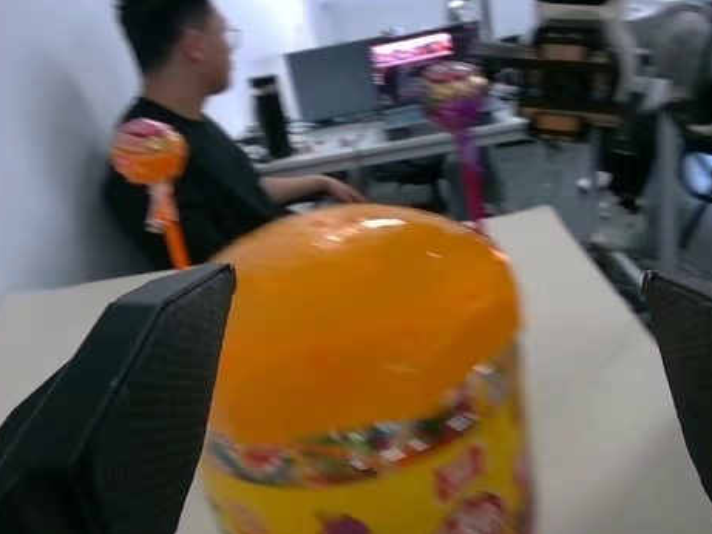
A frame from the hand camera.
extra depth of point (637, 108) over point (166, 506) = 26.2 cm
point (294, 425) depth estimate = 18.8 cm
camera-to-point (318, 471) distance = 19.4 cm
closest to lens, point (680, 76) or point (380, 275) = point (380, 275)
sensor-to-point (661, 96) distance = 35.7 cm
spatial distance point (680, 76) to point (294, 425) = 34.0 cm
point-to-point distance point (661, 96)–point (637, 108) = 3.4 cm
